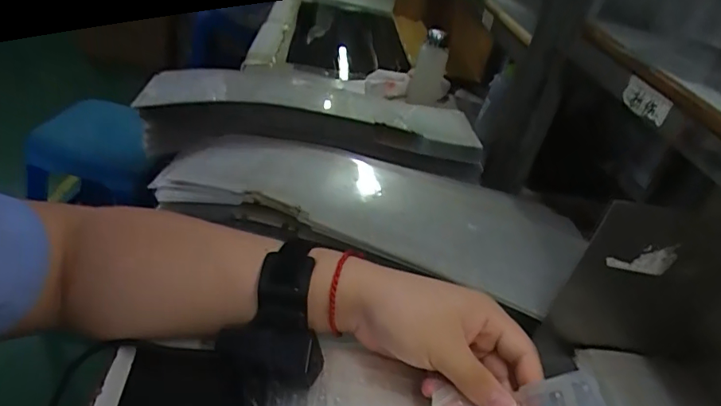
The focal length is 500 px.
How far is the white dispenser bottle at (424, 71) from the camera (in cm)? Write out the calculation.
Edge pixels: (433, 28), (426, 105)
True size ≈ 13.3 cm
Apparent size = √((433 - 426)² + (105 - 28)²) = 77 px
Distance from the camera = focal length × true size / apparent size = 500 × 13.3 / 77 = 86.4 cm
